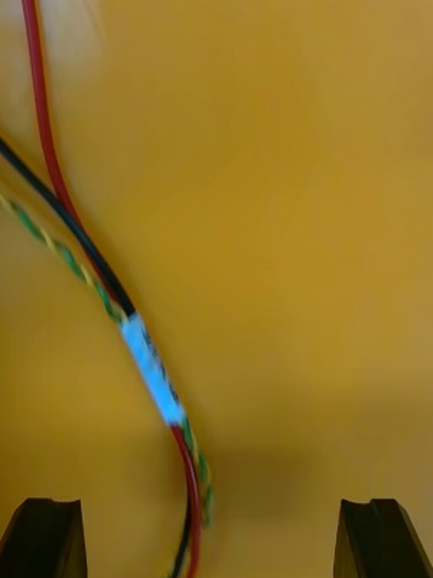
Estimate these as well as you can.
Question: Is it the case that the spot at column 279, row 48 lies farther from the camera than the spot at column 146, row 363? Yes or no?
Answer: No

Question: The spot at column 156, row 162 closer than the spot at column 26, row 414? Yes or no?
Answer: Yes

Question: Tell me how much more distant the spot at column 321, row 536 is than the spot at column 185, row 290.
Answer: It's 2.7 cm deeper.

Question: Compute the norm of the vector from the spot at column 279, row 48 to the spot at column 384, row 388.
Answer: The distance is about 6.8 cm.

